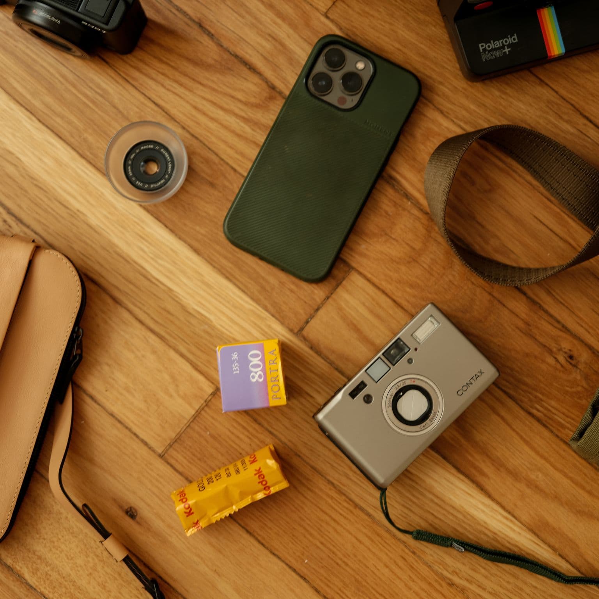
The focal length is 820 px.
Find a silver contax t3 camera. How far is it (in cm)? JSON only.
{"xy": [405, 397], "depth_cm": 50.8}
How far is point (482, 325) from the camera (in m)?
0.53
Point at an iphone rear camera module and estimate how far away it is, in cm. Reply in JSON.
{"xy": [340, 77], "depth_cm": 52.4}
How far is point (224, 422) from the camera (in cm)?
53.4
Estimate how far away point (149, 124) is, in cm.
53.3
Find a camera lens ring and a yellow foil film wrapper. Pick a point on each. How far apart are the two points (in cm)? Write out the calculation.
Camera lens ring: pixel (412, 426), depth ≈ 50.8 cm
Yellow foil film wrapper: pixel (229, 489), depth ≈ 51.2 cm
Offset in the image plane ≈ 12.1 cm
Depth offset = 51.2 - 50.8 = 0.4 cm
Straight-line distance = √(offset in the image plane² + depth offset²) = √(12.1² + 0.4²) = 12.1 cm
